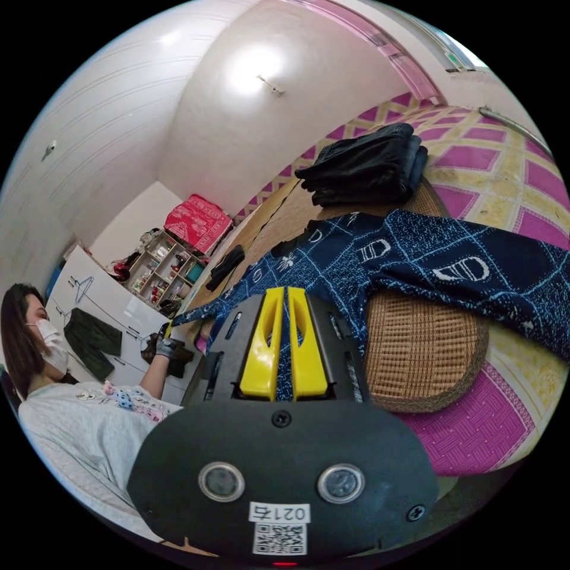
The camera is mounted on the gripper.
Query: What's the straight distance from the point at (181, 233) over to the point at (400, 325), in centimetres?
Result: approx. 319 cm
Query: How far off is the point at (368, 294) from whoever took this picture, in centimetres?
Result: approx. 26 cm
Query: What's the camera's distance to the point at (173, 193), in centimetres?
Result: approx. 284 cm
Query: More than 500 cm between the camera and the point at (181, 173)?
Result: no
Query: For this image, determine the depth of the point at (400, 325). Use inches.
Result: approx. 8 in
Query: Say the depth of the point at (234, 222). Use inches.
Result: approx. 117 in
